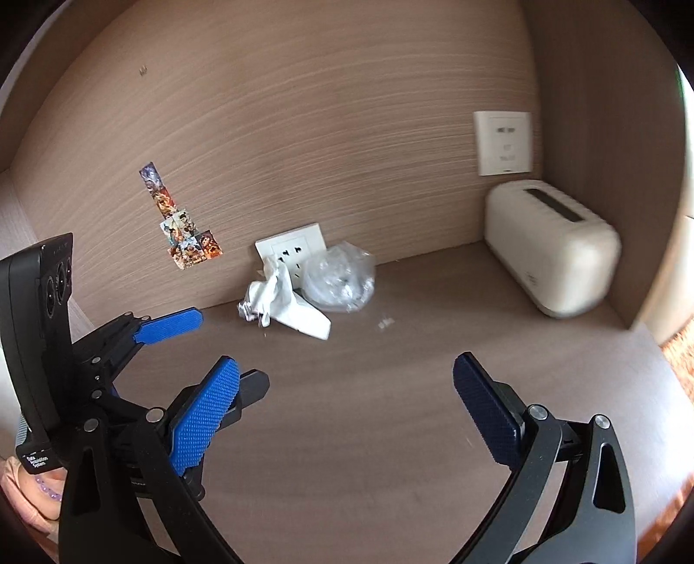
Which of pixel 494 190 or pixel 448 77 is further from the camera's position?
pixel 494 190

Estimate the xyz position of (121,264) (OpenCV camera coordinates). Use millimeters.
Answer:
(-382, -34, 333)

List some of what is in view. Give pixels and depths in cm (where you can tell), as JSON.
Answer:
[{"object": "tiny scrap", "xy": [385, 323], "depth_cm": 28.9}, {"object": "wall socket", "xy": [503, 141], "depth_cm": 25.7}, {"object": "cream toaster-shaped box", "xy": [551, 256], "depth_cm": 19.3}, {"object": "crumpled white tissue", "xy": [282, 304], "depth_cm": 30.1}, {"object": "clear plastic bag", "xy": [341, 282]}]

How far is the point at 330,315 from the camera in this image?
32.0cm

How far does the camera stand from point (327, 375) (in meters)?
0.253

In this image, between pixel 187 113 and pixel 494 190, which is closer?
pixel 187 113

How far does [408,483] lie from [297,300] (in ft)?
0.755

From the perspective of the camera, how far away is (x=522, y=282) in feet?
0.827

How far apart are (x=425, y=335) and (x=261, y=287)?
197mm

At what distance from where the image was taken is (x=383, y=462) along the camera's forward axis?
0.174 metres

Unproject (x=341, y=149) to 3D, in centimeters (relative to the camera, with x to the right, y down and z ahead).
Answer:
(-0.5, -15.1, 27.0)

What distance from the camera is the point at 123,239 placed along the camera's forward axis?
1.008ft

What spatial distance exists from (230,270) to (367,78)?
1.009 feet

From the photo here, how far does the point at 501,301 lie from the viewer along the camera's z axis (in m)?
0.268

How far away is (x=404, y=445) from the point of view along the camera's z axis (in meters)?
0.181

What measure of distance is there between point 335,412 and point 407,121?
1.012ft

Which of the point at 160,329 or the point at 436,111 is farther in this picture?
the point at 436,111

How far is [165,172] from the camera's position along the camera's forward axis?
0.260 meters
